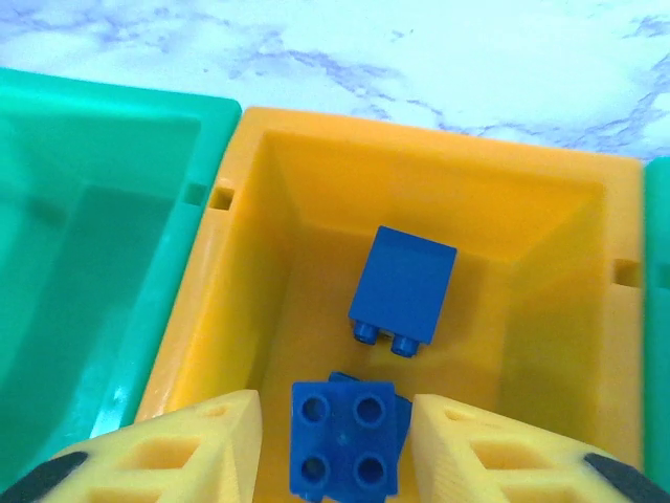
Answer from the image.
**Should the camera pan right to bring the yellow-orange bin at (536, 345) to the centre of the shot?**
Yes.

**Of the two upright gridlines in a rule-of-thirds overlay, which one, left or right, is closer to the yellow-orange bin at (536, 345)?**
Right.

